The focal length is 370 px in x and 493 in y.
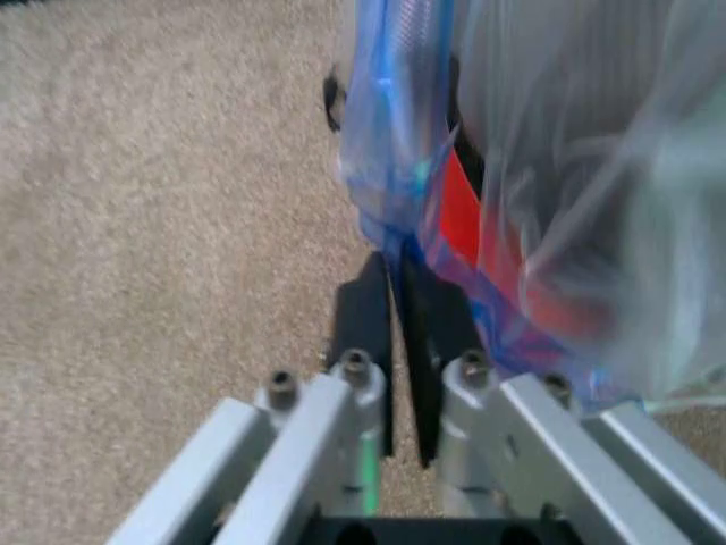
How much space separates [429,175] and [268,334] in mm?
200

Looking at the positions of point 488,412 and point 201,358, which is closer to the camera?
point 488,412

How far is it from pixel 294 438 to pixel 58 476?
0.950ft

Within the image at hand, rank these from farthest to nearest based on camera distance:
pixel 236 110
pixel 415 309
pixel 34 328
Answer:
1. pixel 236 110
2. pixel 34 328
3. pixel 415 309

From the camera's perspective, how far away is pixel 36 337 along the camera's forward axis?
0.922 feet

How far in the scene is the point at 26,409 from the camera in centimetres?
26.7

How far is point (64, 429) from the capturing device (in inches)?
10.44

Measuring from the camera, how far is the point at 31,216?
0.308m

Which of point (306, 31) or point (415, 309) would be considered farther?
point (306, 31)

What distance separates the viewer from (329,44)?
0.376 meters

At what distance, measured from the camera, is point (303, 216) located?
1.053 ft

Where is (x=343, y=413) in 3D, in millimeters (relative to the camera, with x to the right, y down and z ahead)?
(-4, 21, 75)

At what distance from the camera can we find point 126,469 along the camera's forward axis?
0.260 meters

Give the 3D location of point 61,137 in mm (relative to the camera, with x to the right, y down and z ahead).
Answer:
(-272, -93, 330)

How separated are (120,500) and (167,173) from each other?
19.9 centimetres

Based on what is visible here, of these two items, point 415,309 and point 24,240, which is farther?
point 24,240

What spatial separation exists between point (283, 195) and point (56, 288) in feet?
0.621

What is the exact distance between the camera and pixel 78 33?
14.23 inches

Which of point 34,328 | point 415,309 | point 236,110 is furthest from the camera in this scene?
point 236,110

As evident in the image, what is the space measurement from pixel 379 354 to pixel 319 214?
0.788 feet

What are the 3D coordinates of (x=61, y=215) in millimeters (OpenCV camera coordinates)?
(-256, -38, 310)

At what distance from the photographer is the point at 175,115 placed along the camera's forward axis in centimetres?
34.2

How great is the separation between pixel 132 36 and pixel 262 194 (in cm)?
19.3
